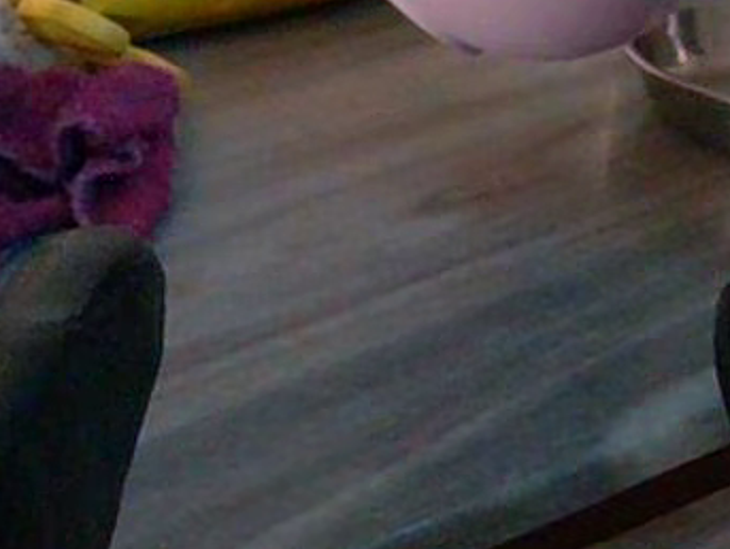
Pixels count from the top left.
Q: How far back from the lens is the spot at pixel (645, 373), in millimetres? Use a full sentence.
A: The scene depth at the spot at pixel (645, 373) is 195 mm.
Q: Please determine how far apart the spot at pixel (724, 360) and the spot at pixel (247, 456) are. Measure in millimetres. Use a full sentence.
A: Going straight from the spot at pixel (724, 360) to the spot at pixel (247, 456) covers 109 mm.
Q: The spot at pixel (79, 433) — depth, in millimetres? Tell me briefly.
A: The spot at pixel (79, 433) sits 75 mm from the camera.
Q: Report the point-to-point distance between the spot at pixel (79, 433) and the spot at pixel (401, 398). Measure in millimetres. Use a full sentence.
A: As the crow flies, the spot at pixel (79, 433) to the spot at pixel (401, 398) is 124 mm.
